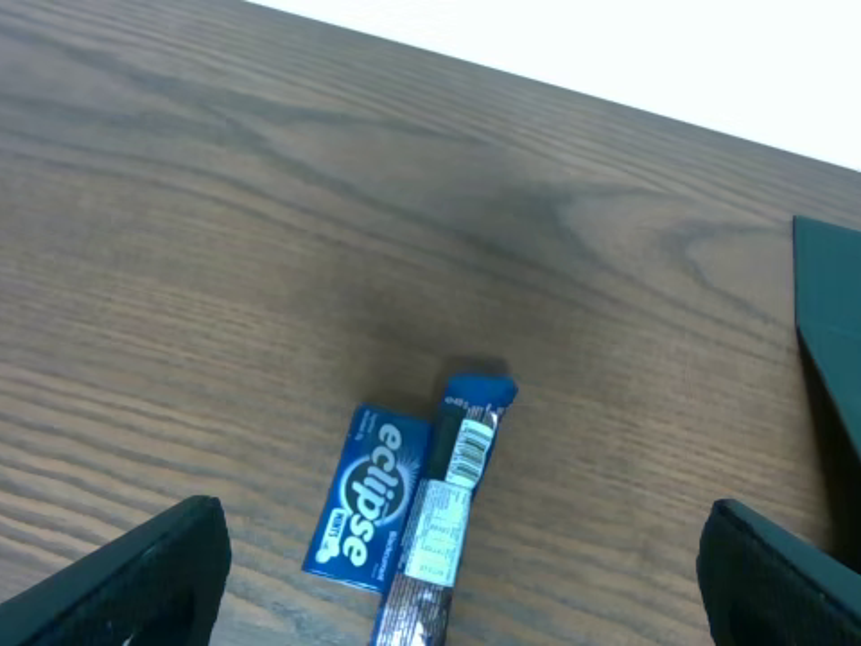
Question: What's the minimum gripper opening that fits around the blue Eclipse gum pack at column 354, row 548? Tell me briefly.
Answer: It measures about 3.7 cm.

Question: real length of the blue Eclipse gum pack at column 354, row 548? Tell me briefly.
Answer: It comes to about 7.5 cm.

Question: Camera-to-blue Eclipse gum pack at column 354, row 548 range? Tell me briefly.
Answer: The depth is 24.9 cm.

